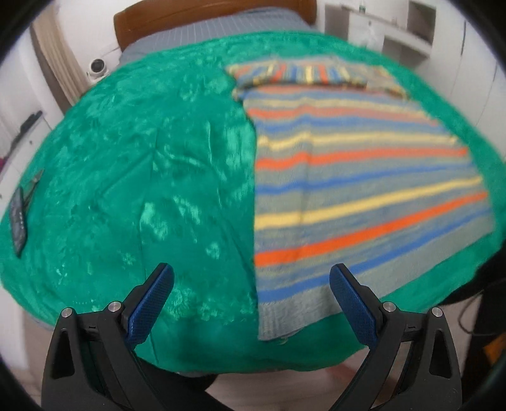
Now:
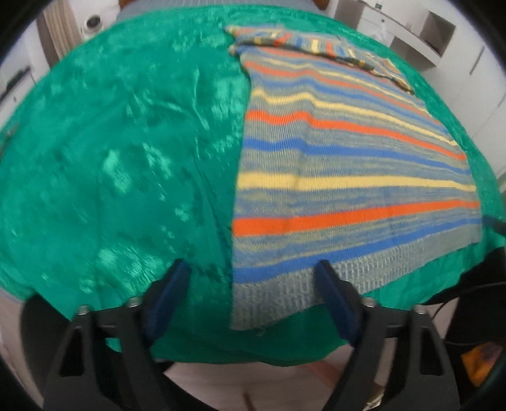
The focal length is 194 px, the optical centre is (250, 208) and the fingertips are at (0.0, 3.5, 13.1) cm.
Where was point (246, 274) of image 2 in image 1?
[268, 295]
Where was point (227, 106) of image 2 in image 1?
[239, 156]
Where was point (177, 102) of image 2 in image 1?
[196, 157]
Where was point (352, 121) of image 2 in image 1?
[348, 149]
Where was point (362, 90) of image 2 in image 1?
[356, 113]
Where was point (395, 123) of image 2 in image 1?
[390, 139]
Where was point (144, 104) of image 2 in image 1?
[167, 159]
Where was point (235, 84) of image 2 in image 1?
[242, 133]
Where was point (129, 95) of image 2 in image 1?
[152, 152]
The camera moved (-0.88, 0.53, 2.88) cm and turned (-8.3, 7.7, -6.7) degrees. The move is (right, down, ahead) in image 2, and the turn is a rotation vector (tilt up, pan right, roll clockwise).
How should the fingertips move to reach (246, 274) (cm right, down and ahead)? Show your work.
Same point in image 1: (268, 295)
Lens distortion: small
With the camera's turn undone = (268, 295) rotated by (8.3, -7.7, 6.7) degrees = (233, 263)
Disparity in x = 233 − 246 = -13 px
Pixels from centre = 233 − 250 = -17 px
Depth = (focal length × move right − pixels from centre × move ahead) / disparity = (194 × (-0.88) − (-17) × 2.88) / (-13) = (-170.72 − (-48.96)) / (-13) = -121.76 / (-13) = 9.4 cm
Right of the camera = (x − centre x) × depth / focal length = (246 − 250) × 9.4 / 194 = -0.2 cm
Down from the camera = (y − centre y) × depth / focal length = (274 − 208) × 9.4 / 194 = 3.2 cm
From the fingertips = (right, down, depth) − fingertips = (-0.2, 3.2, 9.4) − (0.0, 3.5, 13.1) = (-0.2, -0.3, -3.7) cm
Between the fingers? maybe
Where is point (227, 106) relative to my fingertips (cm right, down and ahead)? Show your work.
Same point in image 1: (239, 156)
Lens distortion: too large to triangulate
Depth by eye ≈ 14.2 cm
Right of the camera ≈ -1.9 cm
Down from the camera ≈ -8.4 cm
From the fingertips = (right, down, depth) − fingertips = (-1.9, -8.4, 14.2) − (0.0, 3.5, 13.1) = (-1.9, -11.9, 1.1) cm
Between the fingers? no
